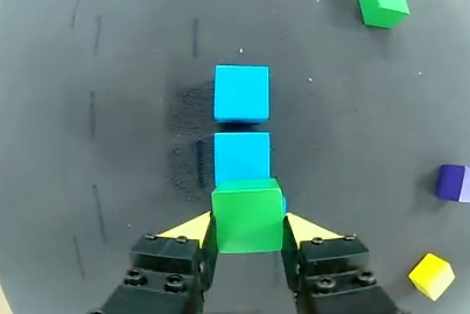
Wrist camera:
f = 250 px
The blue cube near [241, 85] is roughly 30 mm across.
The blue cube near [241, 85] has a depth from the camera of 135 mm.
